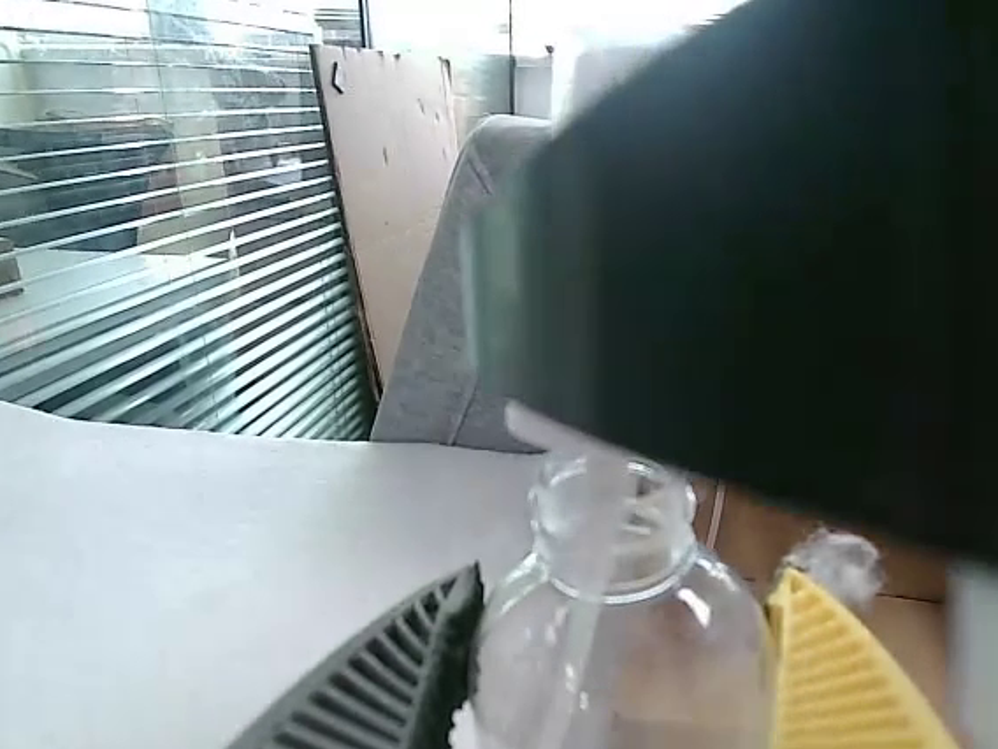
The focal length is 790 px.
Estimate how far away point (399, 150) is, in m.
1.170
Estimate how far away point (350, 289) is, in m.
1.101
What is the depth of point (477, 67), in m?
1.638
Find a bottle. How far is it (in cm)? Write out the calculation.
Location: (605, 705)
Endpoints: (477, 649), (770, 649)
Span in the image = 770 - 477 = 293 px
Physical span ~ 3.8 cm
Depth = focal length * physical span / span in the image = 790 * 3.8 / 293 = 10.2 cm
